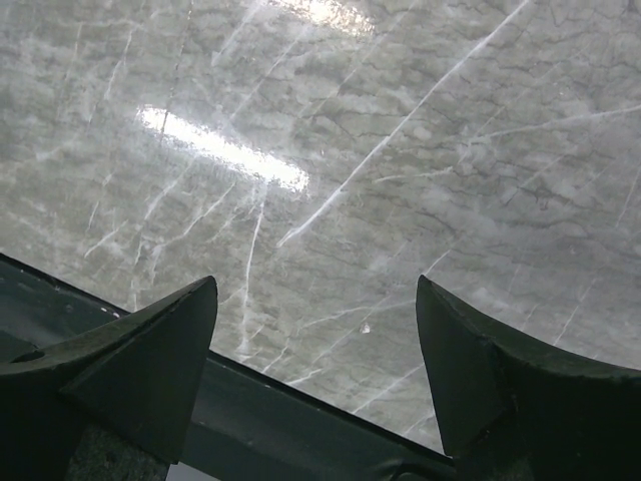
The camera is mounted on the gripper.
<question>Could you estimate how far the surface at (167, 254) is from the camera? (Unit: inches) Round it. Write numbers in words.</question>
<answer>Eleven inches.</answer>
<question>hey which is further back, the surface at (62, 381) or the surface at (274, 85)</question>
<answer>The surface at (274, 85).</answer>
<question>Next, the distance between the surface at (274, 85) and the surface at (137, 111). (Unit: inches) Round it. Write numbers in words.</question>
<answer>Four inches.</answer>
